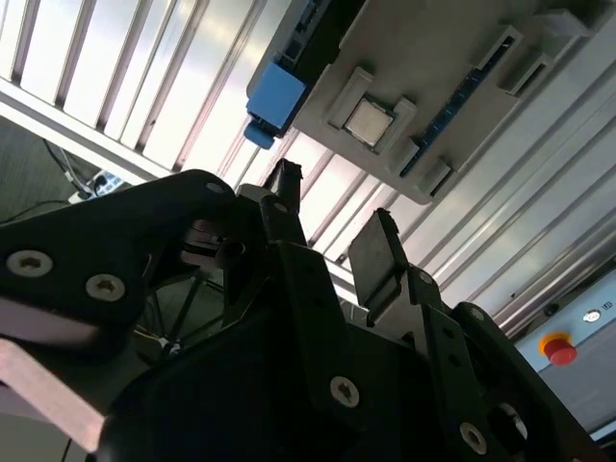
estimated depth of point (389,84): 0.329m
Distance (point (379,441), point (477,226)): 0.380m
point (477,226) or point (83,197) in front: Point (477,226)
nearer item, point (293,92) vs point (504,216): Point (293,92)
